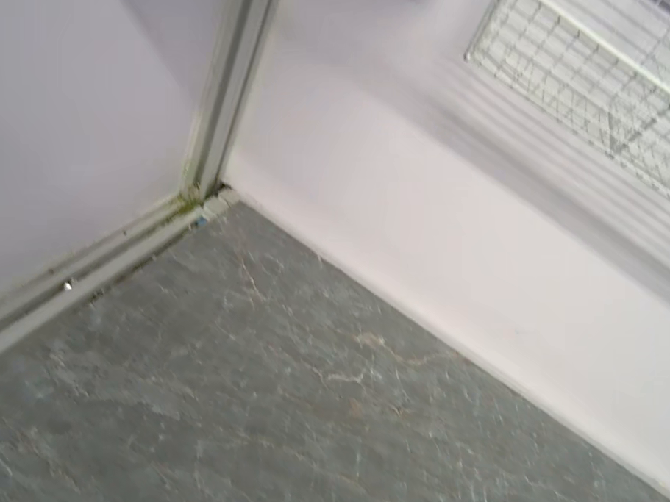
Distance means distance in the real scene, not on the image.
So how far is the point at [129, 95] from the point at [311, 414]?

27.8 cm

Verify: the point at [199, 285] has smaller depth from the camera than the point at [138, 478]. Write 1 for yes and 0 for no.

0

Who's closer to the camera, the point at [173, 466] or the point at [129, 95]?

The point at [173, 466]

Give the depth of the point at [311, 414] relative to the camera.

40.6 cm

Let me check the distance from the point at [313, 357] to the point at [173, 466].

16.1 cm

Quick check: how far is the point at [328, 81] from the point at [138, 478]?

38.5 cm

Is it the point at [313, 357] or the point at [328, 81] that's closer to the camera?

The point at [313, 357]

